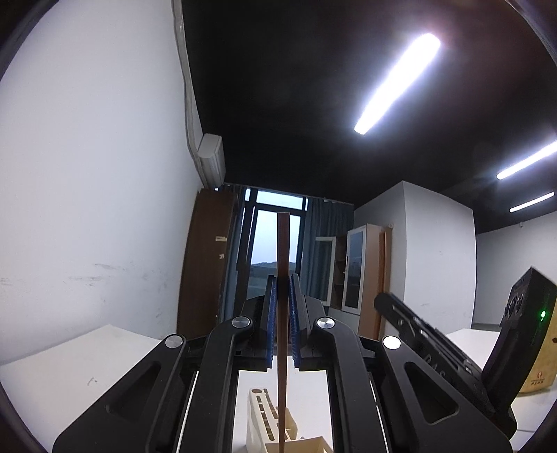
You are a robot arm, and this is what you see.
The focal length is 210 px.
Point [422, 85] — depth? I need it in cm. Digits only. 117.1
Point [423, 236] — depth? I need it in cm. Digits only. 217.5
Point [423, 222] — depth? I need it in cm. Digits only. 221.7
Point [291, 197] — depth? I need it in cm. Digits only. 367.5
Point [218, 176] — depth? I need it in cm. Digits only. 254.6
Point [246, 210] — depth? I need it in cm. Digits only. 351.8
